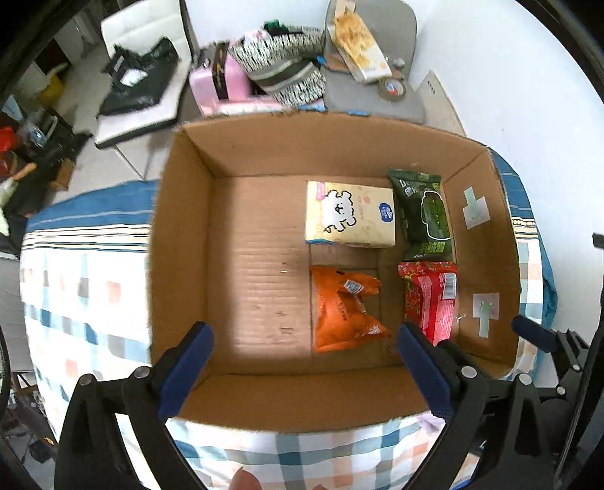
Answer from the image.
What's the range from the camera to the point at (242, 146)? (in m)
Somewhere near 0.213 metres.
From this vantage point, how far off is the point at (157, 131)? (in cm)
It's about 66.8 centimetres away.
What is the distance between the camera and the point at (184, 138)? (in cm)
The camera is 18.2 centimetres from the point at (184, 138).
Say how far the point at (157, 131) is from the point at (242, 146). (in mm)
About 757 millimetres.
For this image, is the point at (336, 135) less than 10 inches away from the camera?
Yes.
